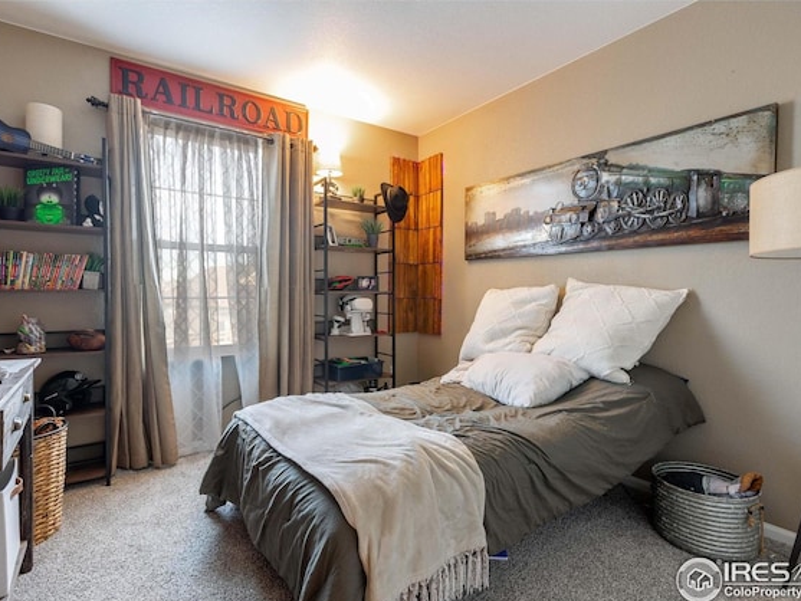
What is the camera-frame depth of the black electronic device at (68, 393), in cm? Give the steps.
Opposite edges: (36, 403), (99, 403)
True size parallel to the image plane ≈ 34.4 cm
Size in the image = 99 - 36 = 63 px
Focal length ≈ 430 px
Depth = focal length × true size / size in the image = 430 × 34.4 / 63 = 234.8 cm
